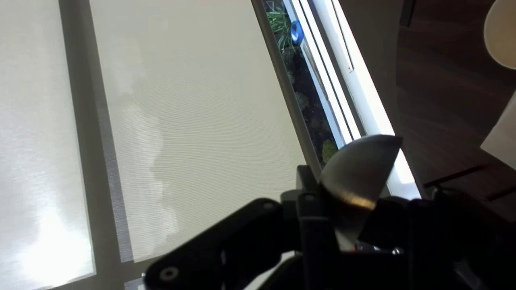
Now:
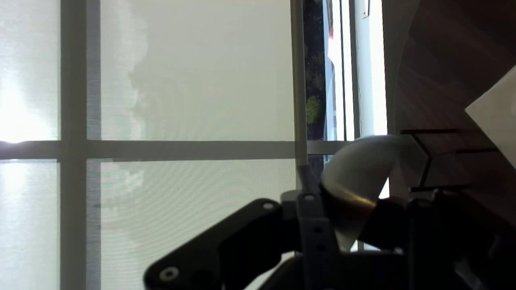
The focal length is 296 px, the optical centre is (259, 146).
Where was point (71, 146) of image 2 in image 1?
[106, 277]
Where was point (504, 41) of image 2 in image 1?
[491, 76]
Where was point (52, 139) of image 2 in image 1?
[87, 275]
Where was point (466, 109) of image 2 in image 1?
[481, 147]
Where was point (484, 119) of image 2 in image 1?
[505, 154]
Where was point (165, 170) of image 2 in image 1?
hidden
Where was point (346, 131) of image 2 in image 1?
hidden
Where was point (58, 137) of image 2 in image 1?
[93, 272]
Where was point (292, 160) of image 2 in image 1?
hidden
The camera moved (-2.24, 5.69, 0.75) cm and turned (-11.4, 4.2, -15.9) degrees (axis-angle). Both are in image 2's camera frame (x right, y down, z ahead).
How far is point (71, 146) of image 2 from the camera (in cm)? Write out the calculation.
Match in image 1: (106, 277)
Lens distortion: small
Without the rotation = (106, 277) rotated by (11.4, -4.2, 15.9) degrees = (64, 168)
Shift in y = 168 − 146 = 22 px
Pixels from centre = 168 − 146 = 22 px
Depth = (focal length × move down − pixels from centre × move ahead) / shift = (296 × 5.69 − 22 × 0.75) / 22 = (1684.24 − 16.5) / 22 = 1667.74 / 22 = 75.8 cm
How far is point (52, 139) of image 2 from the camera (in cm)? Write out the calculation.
Match in image 1: (87, 275)
Lens distortion: small
Without the rotation = (87, 275) rotated by (11.4, -4.2, 15.9) degrees = (45, 161)
Shift in y = 161 − 139 = 22 px
Pixels from centre = 161 − 146 = 15 px
Depth = (focal length × move down − pixels from centre × move ahead) / shift = (296 × 5.69 − 15 × 0.75) / 22 = (1684.24 − 11.25) / 22 = 1672.99 / 22 = 76.0 cm
